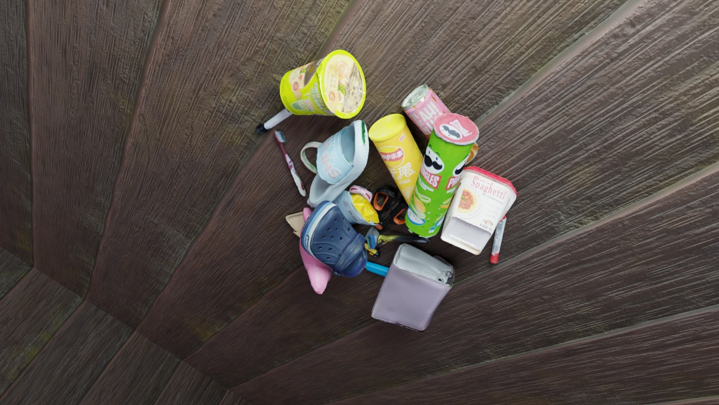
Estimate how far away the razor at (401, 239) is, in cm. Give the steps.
Edge pixels: (365, 241), (429, 241)
True size across the line of sight ≈ 14.4 cm
Apparent size = 429 − 365 = 64 px
Focal length ≈ 520 px
Distance from the camera = focal length × true size ÷ apparent size = 520 × 14.4 ÷ 64 = 117.0 cm
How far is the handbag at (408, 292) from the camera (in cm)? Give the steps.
Edge pixels: (429, 254), (399, 325)
True size across the line of sight ≈ 18.0 cm
Apparent size = √((429 − 399)² + (325 − 254)²) = 77 px
Distance from the camera = focal length × true size ÷ apparent size = 520 × 18.0 ÷ 77 = 121.6 cm
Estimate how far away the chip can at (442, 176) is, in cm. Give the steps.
Edge pixels: (460, 114), (421, 236)
True size across the line of sight ≈ 21.6 cm
Apparent size = √((460 − 421)² + (236 − 114)²) = 128 px
Distance from the camera = focal length × true size ÷ apparent size = 520 × 21.6 ÷ 128 = 87.8 cm
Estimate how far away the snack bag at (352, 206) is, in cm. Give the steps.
Edge pixels: (342, 191), (374, 226)
True size across the line of sight ≈ 10.2 cm
Apparent size = √((374 − 342)² + (226 − 191)²) = 47 px
Distance from the camera = focal length × true size ÷ apparent size = 520 × 10.2 ÷ 47 = 112.9 cm
